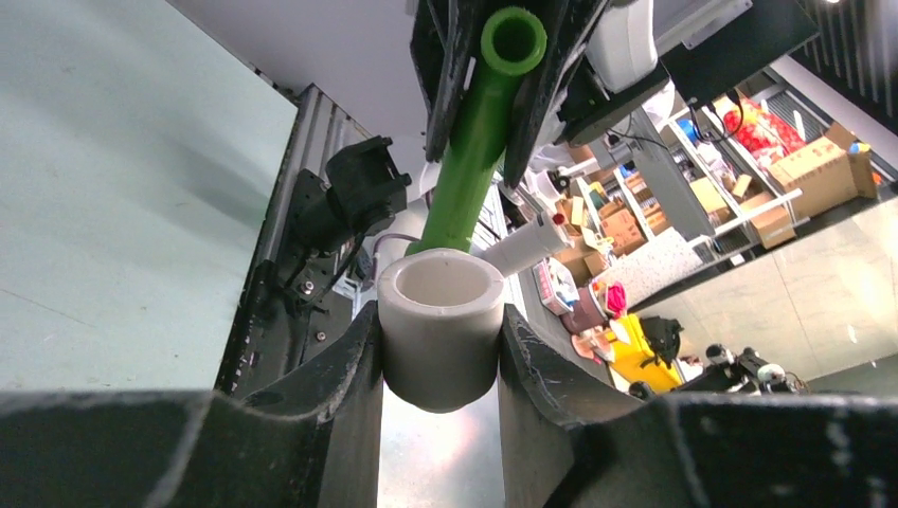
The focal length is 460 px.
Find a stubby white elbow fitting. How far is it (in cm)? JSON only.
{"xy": [444, 283], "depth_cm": 13.1}
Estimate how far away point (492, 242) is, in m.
1.04
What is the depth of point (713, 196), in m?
4.04
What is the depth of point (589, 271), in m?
4.14
